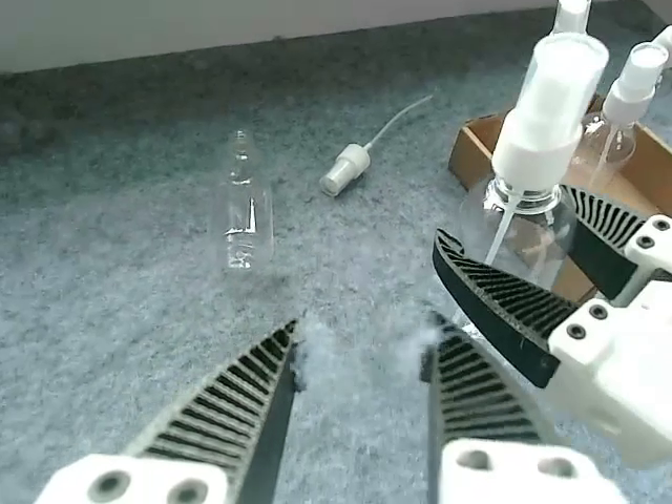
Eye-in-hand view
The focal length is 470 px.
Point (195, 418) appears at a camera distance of ninety-two millimetres.
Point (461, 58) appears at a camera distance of four hundred ninety-two millimetres.
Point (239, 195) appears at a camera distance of three hundred fifty-four millimetres.
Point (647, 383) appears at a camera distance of one hundred twenty-three millimetres.
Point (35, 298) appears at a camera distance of two hundred eighty-nine millimetres.
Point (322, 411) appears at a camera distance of two hundred sixty-six millimetres.
